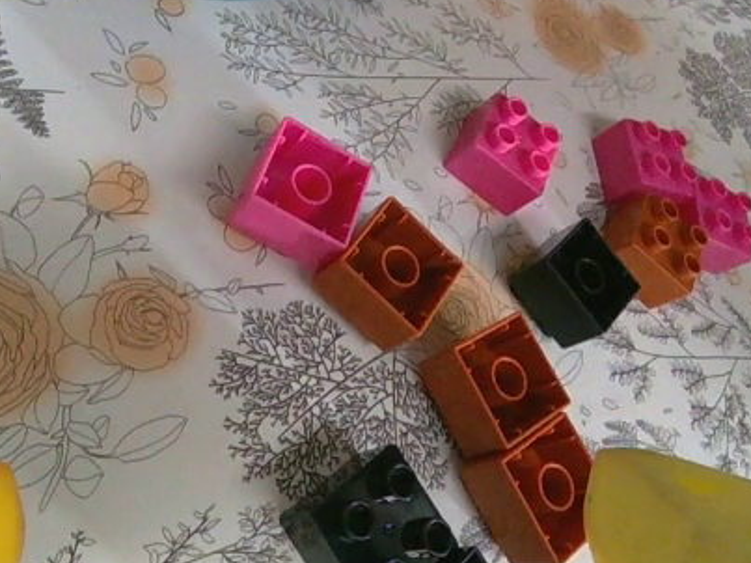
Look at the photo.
(1) If the magenta pink lego at (504, 151) were moved farther out on its current side of the gripper, which way would it go in the image, left or right?
Solution: right
(2) To narrow the gap between the pink block at (297, 207) and the magenta pink lego at (504, 151) by nudging only the magenta pink lego at (504, 151), which side of the magenta pink lego at (504, 151) do you touch, left or right, in the camera's view?
Solution: right
